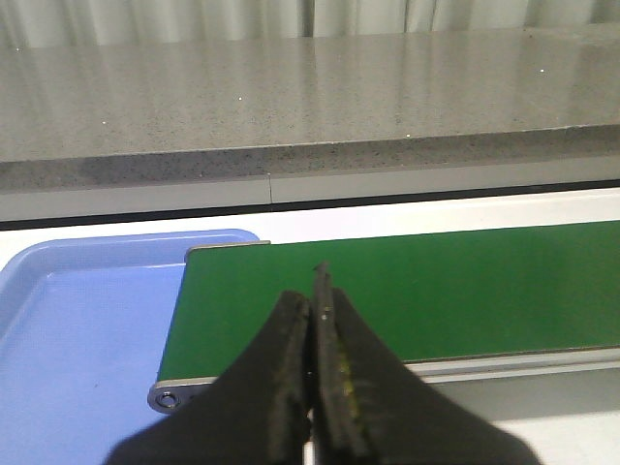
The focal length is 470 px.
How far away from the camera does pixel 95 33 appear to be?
3.538 ft

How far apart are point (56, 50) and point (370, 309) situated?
1014 millimetres

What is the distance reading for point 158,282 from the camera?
500 millimetres

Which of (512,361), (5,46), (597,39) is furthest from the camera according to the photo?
(5,46)

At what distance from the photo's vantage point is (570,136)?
23.44 inches

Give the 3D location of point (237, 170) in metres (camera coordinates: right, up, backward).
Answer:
(-0.091, 0.050, -0.589)

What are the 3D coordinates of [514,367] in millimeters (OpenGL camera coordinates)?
(140, -108, -330)

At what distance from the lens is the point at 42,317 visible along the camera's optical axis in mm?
461

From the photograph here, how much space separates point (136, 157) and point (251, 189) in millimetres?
143

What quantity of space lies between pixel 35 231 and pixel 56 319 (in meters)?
0.187

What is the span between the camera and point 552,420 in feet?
1.182

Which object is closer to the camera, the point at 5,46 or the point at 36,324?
the point at 36,324

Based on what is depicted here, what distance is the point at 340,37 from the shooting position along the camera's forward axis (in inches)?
44.26

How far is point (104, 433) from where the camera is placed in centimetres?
35.2

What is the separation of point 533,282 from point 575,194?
31.5 centimetres

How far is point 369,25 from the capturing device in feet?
3.651

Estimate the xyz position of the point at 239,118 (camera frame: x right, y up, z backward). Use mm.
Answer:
(-98, 127, -657)

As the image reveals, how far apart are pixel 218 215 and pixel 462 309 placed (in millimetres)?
359

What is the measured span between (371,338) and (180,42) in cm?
113.9

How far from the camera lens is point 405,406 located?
68 mm

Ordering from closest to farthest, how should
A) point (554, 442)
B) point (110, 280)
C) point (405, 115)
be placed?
point (554, 442) → point (110, 280) → point (405, 115)

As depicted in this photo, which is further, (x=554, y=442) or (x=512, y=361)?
(x=554, y=442)
